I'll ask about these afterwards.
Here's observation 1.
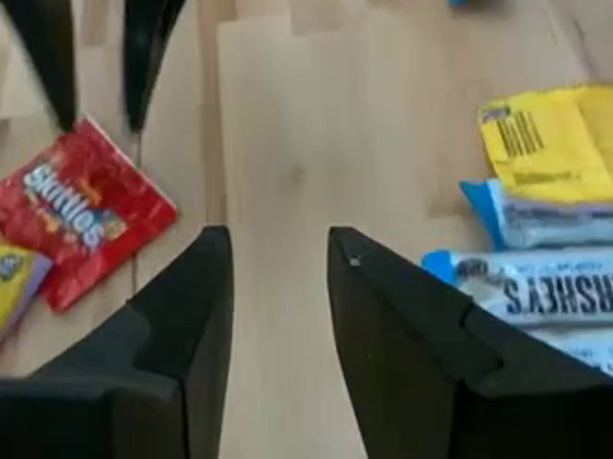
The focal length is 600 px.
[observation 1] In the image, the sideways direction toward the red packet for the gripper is left.
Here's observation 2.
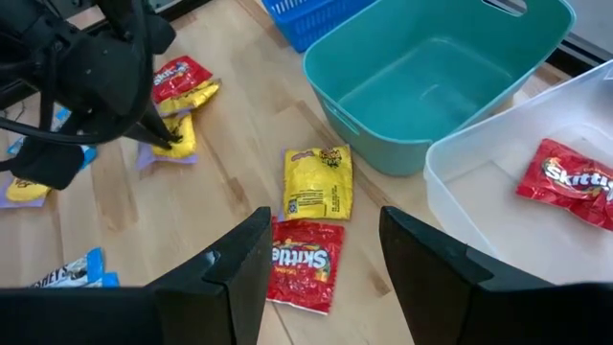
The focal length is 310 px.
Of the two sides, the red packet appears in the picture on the right.
